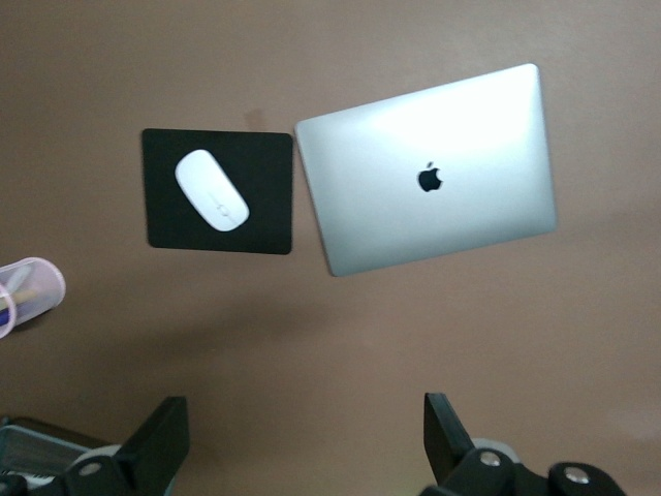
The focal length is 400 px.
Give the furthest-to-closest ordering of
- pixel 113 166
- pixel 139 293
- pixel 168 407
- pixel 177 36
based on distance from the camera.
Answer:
pixel 139 293 → pixel 113 166 → pixel 177 36 → pixel 168 407

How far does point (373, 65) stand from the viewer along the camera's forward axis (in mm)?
494

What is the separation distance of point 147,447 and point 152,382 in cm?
56.4

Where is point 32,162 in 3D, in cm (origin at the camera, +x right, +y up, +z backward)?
(-41.6, 12.4, -54.7)

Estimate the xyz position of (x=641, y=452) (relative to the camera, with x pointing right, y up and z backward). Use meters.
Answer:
(0.458, -0.296, -0.591)

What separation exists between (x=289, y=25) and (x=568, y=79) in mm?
347

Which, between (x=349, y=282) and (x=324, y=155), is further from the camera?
(x=349, y=282)

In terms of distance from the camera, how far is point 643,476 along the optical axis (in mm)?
600

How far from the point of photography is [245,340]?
588 mm

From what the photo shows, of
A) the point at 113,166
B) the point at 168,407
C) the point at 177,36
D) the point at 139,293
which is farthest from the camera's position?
the point at 139,293

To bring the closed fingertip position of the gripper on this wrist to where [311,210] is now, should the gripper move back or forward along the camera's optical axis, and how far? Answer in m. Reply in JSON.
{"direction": "forward", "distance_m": 0.375}

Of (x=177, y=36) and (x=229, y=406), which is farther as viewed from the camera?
(x=229, y=406)

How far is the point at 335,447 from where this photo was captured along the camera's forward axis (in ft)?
2.036

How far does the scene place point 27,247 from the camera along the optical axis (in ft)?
1.889

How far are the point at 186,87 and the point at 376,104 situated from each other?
0.245 meters

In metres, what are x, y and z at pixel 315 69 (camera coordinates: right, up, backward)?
(-0.023, 0.229, -0.499)

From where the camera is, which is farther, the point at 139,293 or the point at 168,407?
the point at 139,293

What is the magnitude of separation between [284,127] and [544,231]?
0.366 m

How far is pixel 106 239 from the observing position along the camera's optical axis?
566 millimetres

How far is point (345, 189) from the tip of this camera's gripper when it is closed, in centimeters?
38.8

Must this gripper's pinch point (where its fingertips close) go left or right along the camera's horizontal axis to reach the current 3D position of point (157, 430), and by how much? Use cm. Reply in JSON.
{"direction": "left", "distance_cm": 4.5}

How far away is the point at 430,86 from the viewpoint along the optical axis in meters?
0.495

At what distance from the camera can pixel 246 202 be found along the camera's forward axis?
0.541 meters

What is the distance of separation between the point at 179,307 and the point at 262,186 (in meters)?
0.218

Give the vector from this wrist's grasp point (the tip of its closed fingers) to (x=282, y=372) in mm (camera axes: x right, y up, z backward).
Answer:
(-66, -117, -432)

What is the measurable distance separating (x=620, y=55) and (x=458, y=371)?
0.452 metres

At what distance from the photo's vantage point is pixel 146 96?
518mm
